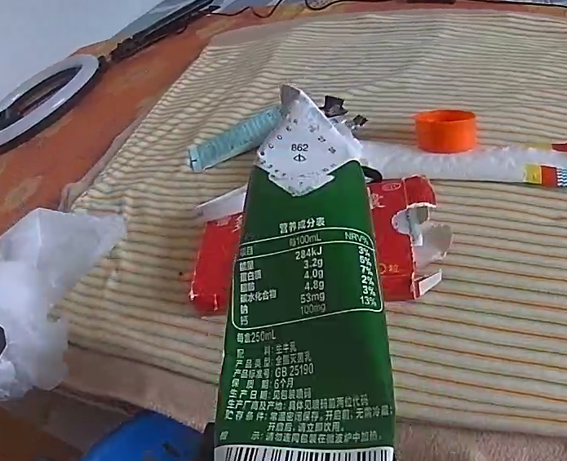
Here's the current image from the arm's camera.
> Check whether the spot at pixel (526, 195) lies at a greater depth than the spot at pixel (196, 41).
nope
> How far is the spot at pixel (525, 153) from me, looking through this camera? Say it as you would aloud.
thirty-two centimetres
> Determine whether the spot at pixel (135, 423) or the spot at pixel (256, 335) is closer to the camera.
the spot at pixel (256, 335)
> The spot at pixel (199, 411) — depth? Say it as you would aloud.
twenty-six centimetres
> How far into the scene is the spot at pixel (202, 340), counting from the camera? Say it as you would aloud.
thirty centimetres
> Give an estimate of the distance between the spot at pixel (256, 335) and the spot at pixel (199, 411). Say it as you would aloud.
seventeen centimetres
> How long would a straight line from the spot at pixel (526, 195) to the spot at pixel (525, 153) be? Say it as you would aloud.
three centimetres
